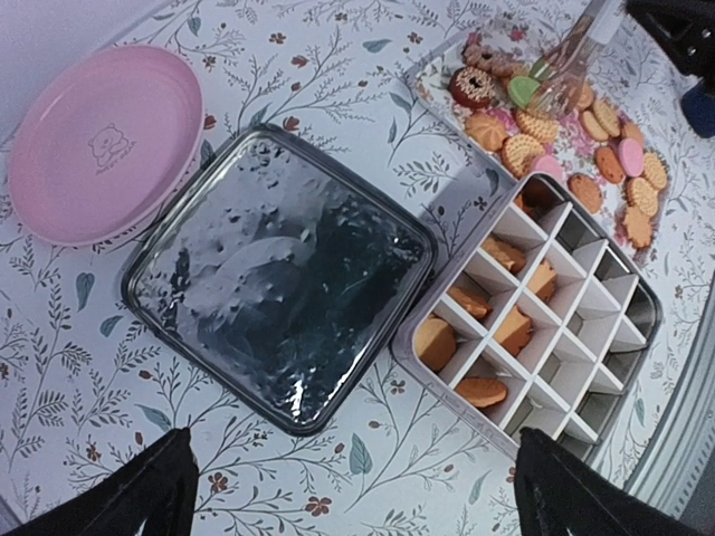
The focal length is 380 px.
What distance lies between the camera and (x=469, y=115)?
331 mm

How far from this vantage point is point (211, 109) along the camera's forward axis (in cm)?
30.1

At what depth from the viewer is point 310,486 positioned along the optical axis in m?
0.24

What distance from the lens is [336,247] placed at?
285mm

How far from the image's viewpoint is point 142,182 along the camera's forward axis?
27.4 centimetres

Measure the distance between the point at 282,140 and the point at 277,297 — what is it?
0.423 feet

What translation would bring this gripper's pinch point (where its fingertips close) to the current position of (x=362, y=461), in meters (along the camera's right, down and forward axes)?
(0.006, 0.094, 0.161)

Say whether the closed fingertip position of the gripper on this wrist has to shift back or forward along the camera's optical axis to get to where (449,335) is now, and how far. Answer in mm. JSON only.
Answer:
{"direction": "forward", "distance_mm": 169}

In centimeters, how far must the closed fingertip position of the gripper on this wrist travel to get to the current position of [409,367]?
17.7

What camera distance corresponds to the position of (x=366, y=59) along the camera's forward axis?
0.33m

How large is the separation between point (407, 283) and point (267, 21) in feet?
0.97

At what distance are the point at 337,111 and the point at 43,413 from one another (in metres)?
0.36

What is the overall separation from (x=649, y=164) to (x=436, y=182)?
28.3 cm

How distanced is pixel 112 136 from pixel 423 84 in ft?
0.96

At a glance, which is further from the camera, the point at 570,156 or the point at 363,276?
the point at 570,156

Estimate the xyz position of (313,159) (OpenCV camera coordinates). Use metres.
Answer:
(-0.033, -0.084, 0.298)

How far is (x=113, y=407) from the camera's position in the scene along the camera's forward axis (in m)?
0.24

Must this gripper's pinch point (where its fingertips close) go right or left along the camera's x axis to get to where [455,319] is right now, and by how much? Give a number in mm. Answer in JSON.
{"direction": "right", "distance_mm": 68}

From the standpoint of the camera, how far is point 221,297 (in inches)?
10.46

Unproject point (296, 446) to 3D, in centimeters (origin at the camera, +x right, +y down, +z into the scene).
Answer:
(-4.1, 13.2, 25.1)

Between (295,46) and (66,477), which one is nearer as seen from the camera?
(66,477)

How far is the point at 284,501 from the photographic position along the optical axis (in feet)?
0.79

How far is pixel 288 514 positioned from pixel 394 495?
3.19 inches

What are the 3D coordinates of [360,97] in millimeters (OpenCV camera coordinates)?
(6, -149, 322)
